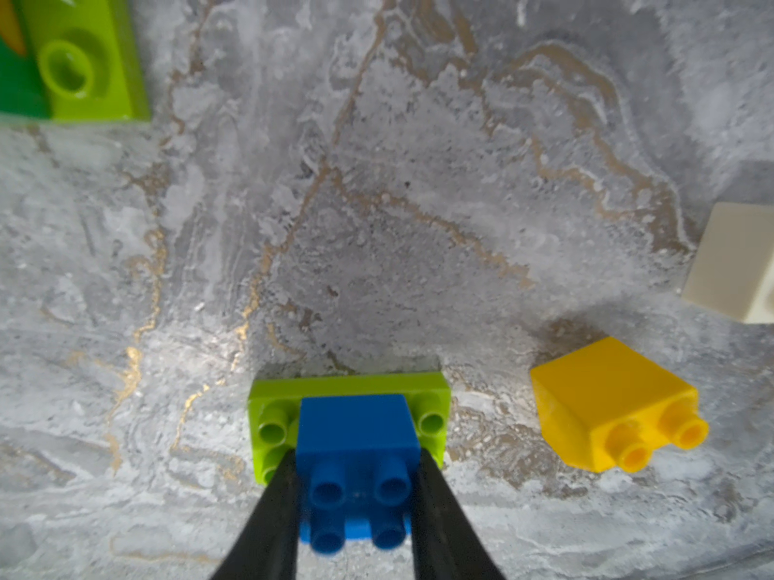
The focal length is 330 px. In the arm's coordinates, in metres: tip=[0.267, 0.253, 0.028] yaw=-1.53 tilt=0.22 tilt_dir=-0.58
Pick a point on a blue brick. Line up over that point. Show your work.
Blue brick: at (356, 440)
Going straight down, the gripper lands at: (362, 469)
Offset right in the image: about -0.003 m
Offset up in the image: about 0.017 m
Image right, in the arm's axes = (cos(yaw), sin(yaw)) = (cos(-1.53), sin(-1.53)) = (0.041, -0.999)
Image up, in the arm's axes = (-sin(yaw), cos(yaw)) = (0.999, 0.041)
Move = offset right * image right + offset up * image up = -0.003 * (0.041, -0.999) + 0.017 * (0.999, 0.041) = (0.017, 0.004) m
New position = tip + move = (0.267, 0.253) + (0.017, 0.004) = (0.284, 0.257) m
Length of the move = sqrt(0.017^2 + 0.004^2) = 0.017 m
Lined up to begin with (within 0.02 m)? 0.017 < 0.02, so yes
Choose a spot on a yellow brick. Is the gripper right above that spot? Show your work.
Yellow brick: at (617, 407)
Going straight down, the gripper lands at: (362, 469)
Offset right in the image: about 0.073 m
Offset up in the image: about 0.018 m
Image right, in the arm's axes = (cos(yaw), sin(yaw)) = (cos(-1.53), sin(-1.53)) = (0.041, -0.999)
Image up, in the arm's axes = (-sin(yaw), cos(yaw)) = (0.999, 0.041)
Move = offset right * image right + offset up * image up = 0.073 * (0.041, -0.999) + 0.018 * (0.999, 0.041) = (0.021, -0.072) m
New position = tip + move = (0.267, 0.253) + (0.021, -0.072) = (0.288, 0.181) m
Length of the move = sqrt(0.021^2 + (-0.072)^2) = 0.075 m
Lined up (within 0.02 m)? 0.075 >= 0.02, so no
